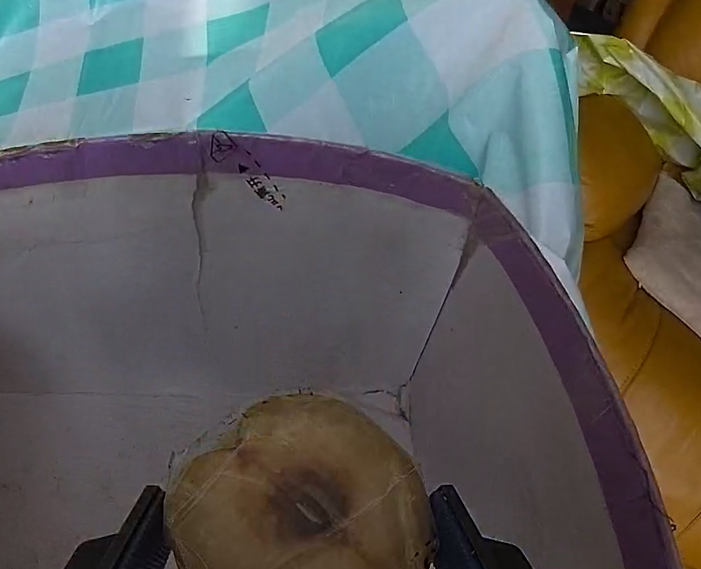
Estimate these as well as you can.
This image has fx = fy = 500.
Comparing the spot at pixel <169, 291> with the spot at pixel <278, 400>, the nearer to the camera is the spot at pixel <278, 400>.
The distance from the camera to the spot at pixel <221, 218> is 6 in.
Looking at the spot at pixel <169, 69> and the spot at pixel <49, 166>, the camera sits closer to the spot at pixel <49, 166>.
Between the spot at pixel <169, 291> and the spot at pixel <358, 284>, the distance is 3 in.
